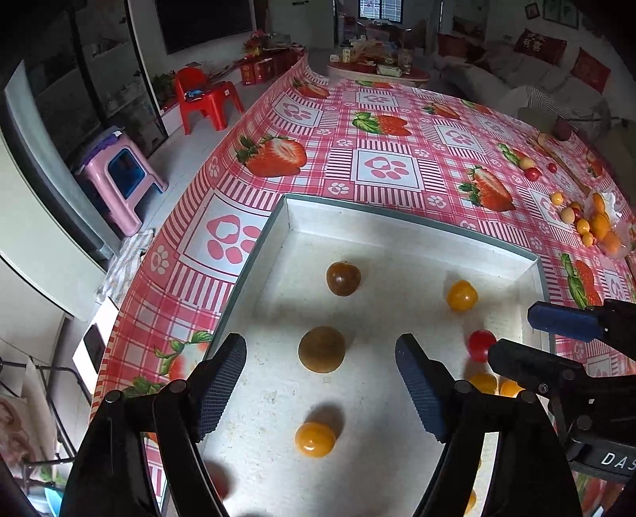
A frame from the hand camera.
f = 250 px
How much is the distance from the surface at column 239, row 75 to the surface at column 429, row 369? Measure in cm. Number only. 307.2
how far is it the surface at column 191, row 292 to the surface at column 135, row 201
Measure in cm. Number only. 119.5
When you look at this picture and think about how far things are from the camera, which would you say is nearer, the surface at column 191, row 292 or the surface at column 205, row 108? surface at column 191, row 292
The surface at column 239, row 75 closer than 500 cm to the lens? yes
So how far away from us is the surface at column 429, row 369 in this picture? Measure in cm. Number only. 8.3
